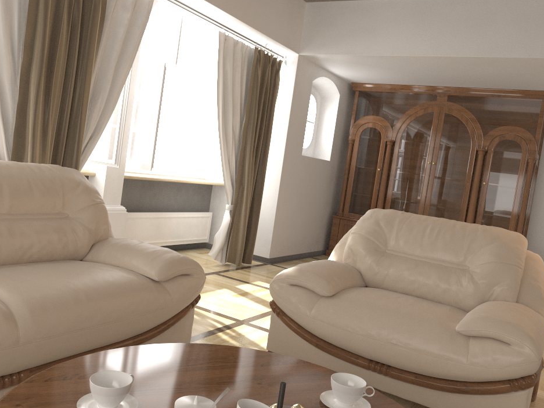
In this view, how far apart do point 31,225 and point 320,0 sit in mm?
4058

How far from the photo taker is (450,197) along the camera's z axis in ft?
20.0

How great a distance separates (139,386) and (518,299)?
6.85 ft

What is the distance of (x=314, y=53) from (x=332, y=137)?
1446 mm

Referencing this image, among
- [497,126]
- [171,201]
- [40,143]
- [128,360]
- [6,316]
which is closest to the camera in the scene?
[128,360]

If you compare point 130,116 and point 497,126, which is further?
point 497,126

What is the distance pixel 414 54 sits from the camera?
4.89m

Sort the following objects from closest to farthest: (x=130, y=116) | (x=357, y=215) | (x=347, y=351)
1. (x=347, y=351)
2. (x=130, y=116)
3. (x=357, y=215)

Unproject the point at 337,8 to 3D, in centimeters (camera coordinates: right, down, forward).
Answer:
(67, -203, 531)

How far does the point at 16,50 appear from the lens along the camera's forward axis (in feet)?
9.93

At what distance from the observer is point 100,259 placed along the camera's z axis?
2592 millimetres

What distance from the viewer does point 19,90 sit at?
3.02 m

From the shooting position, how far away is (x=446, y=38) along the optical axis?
475cm

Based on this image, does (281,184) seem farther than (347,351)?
Yes

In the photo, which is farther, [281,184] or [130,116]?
[281,184]

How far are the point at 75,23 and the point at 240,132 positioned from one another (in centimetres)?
215

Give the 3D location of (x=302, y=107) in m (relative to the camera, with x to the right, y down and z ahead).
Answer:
(0.34, -1.09, 5.78)

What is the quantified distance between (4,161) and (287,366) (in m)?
1.73

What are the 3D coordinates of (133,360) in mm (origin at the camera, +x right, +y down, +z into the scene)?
(-435, 489, 1618)

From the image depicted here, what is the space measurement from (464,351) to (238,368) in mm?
1097

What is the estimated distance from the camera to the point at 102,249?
263cm

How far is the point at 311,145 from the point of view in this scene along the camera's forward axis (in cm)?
667

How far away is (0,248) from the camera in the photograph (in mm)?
2219
